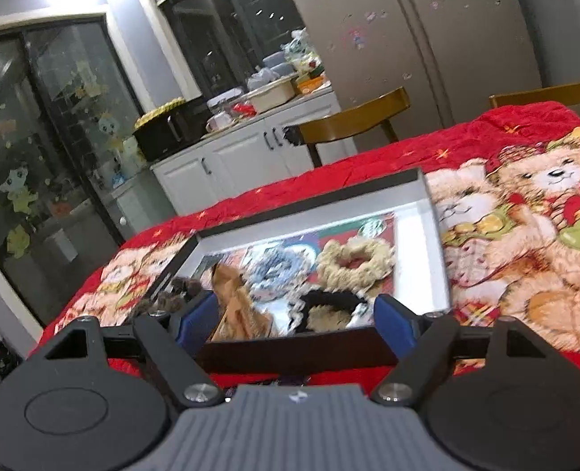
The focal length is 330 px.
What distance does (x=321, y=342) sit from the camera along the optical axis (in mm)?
201

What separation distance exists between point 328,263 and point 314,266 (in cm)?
4.6

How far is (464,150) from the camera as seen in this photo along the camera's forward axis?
1.314 ft

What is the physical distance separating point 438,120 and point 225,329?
1320mm

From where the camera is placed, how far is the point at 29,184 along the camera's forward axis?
1390 millimetres

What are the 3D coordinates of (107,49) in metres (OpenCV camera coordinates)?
(-1.441, -1.420, 2.008)

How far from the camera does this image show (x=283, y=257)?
347 mm

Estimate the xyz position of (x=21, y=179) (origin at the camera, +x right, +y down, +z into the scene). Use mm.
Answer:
(-1454, -273, 1343)

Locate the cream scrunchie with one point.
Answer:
(355, 264)

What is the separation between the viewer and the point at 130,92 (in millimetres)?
2221

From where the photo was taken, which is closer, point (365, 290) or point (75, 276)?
point (365, 290)

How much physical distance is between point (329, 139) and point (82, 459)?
1184mm

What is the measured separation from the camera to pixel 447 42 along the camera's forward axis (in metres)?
1.057

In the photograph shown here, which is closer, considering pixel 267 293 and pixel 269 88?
pixel 267 293

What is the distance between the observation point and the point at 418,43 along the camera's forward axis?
109.4 centimetres

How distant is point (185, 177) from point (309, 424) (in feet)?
7.269

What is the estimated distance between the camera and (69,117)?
5.501ft

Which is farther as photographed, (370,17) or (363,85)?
(363,85)
